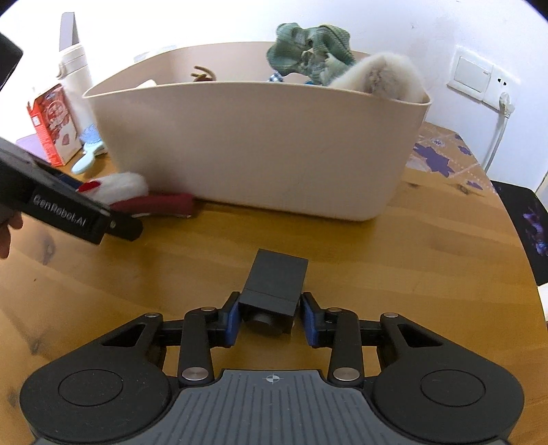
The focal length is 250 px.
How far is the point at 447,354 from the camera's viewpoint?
0.186 ft

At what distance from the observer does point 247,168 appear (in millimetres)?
177

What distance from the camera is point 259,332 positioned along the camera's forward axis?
0.507ft

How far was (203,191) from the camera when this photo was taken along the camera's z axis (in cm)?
20.6

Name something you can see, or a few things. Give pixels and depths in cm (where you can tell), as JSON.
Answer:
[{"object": "pouch", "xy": [127, 187], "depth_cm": 18.3}, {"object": "wall socket", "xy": [500, 90]}, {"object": "bin", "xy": [257, 147], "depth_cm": 15.9}, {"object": "small black box", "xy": [274, 284], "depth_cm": 12.3}]

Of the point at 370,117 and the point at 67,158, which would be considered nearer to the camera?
the point at 370,117

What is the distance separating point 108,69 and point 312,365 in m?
0.650

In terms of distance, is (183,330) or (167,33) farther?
(167,33)

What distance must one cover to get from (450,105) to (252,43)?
0.373m

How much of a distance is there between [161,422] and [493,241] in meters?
0.317

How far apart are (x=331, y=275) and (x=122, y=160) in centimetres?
20.6

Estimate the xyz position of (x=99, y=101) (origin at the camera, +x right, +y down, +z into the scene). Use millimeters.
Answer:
(-137, -108, 141)

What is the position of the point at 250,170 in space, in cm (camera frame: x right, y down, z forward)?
(-1.8, -5.0, 17.8)

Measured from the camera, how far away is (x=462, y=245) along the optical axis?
20.3 cm

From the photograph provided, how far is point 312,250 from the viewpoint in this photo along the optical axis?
7.73 inches

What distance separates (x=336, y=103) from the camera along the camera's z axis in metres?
0.123

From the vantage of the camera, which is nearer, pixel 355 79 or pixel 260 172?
pixel 355 79

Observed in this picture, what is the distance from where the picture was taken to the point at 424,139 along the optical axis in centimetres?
33.5
